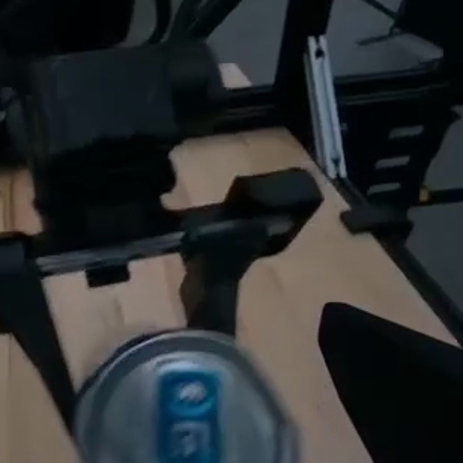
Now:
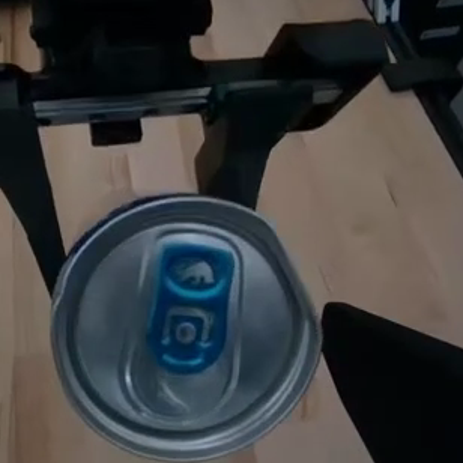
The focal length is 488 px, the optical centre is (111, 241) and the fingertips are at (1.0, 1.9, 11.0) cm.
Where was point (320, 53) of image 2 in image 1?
[267, 197]
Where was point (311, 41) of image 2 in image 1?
[258, 188]
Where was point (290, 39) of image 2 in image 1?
[241, 188]
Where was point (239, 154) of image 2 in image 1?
[217, 285]
